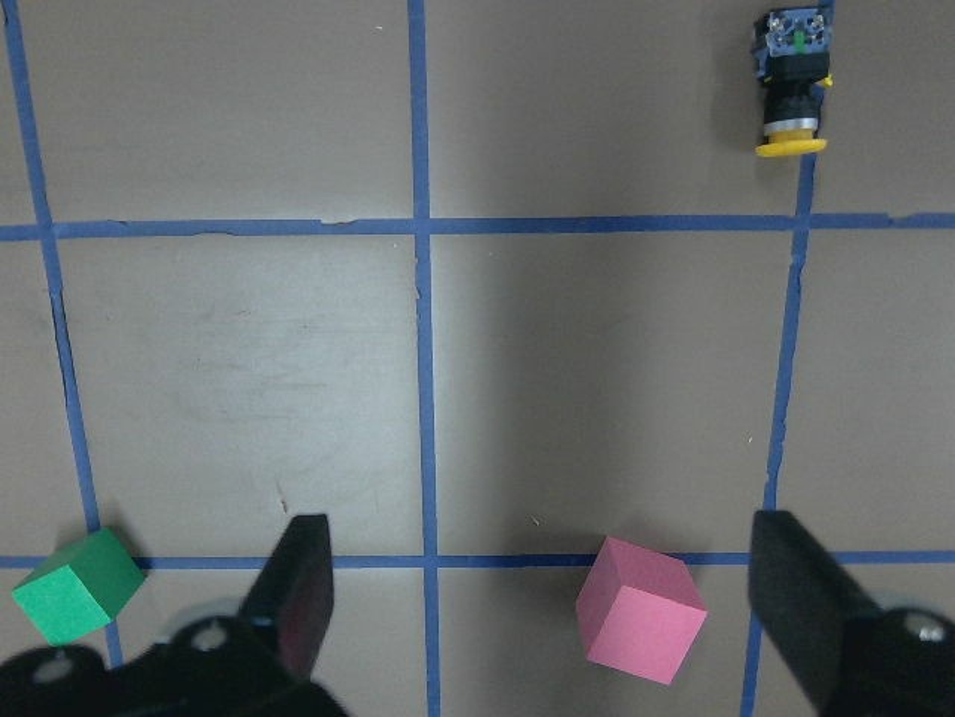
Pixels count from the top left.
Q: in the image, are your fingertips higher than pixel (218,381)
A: No.
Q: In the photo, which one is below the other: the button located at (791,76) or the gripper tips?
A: The gripper tips.
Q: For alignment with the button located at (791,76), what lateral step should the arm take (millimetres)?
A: Right by 149 millimeters.
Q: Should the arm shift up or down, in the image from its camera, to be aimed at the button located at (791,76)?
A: Up.
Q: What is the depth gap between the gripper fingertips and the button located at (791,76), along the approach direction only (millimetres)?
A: 264 millimeters.
